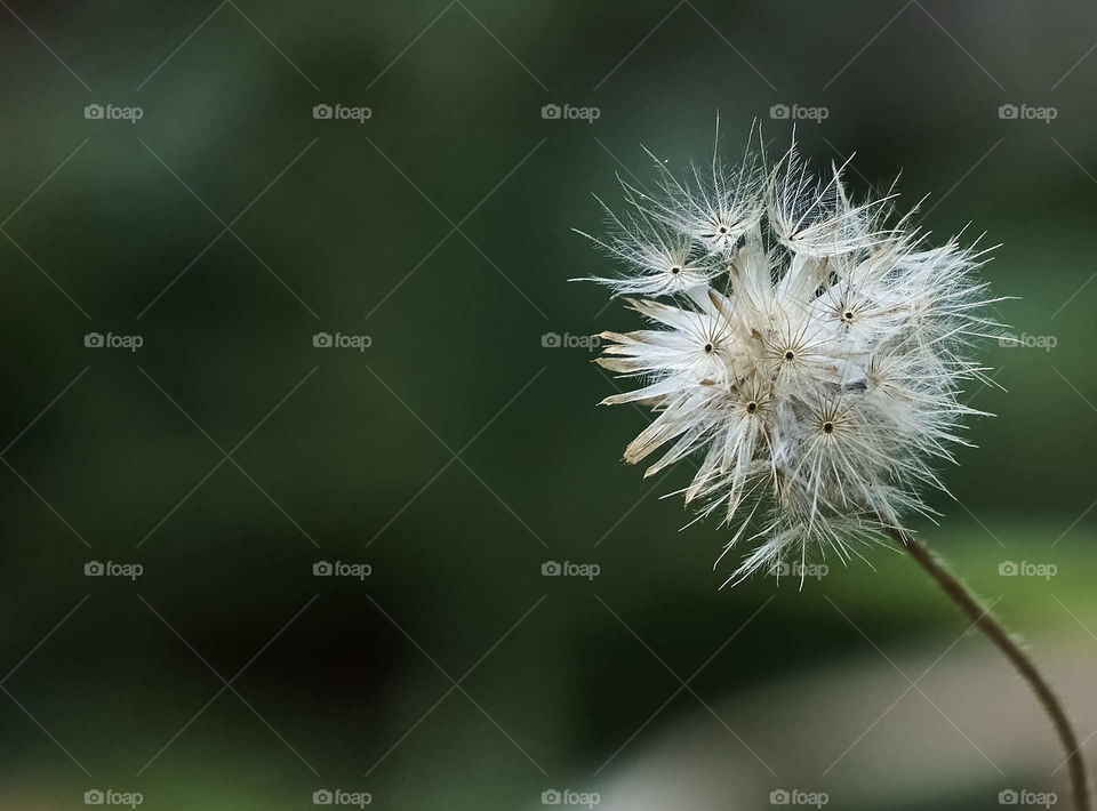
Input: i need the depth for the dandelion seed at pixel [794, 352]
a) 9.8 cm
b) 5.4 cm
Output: b
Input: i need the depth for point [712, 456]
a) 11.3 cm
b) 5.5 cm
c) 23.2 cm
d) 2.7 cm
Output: b
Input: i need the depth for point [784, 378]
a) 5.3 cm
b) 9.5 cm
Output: a
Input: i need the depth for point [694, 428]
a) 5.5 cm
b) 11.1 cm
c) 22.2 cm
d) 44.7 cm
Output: a
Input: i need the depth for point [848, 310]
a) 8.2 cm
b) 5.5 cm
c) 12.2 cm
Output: b
